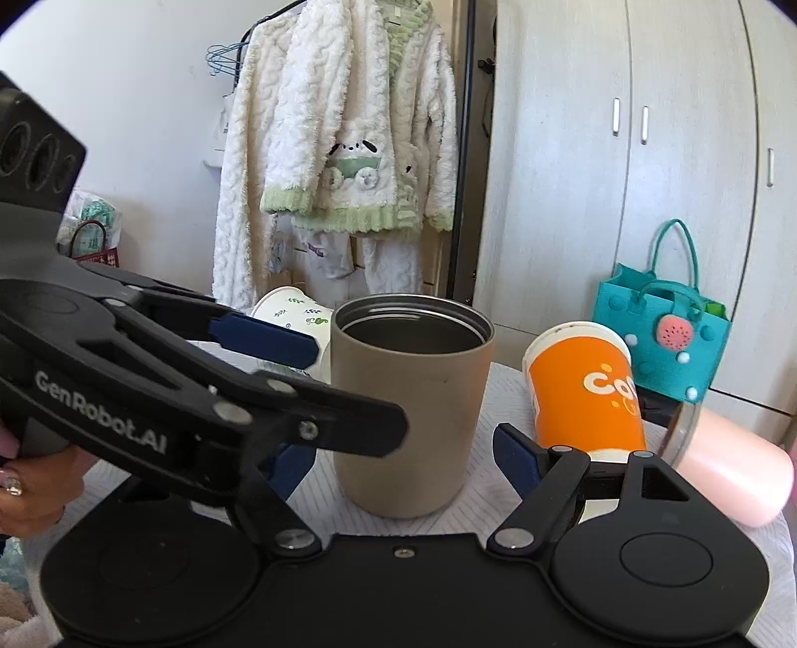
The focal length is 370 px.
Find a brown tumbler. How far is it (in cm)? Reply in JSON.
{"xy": [430, 370], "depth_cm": 13.6}
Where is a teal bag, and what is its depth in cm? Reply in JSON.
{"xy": [673, 331], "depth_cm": 54.8}
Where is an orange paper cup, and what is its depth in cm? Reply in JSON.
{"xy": [577, 368], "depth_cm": 21.4}
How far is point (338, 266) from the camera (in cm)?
129.0
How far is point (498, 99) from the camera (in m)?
0.757
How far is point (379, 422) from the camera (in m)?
0.101
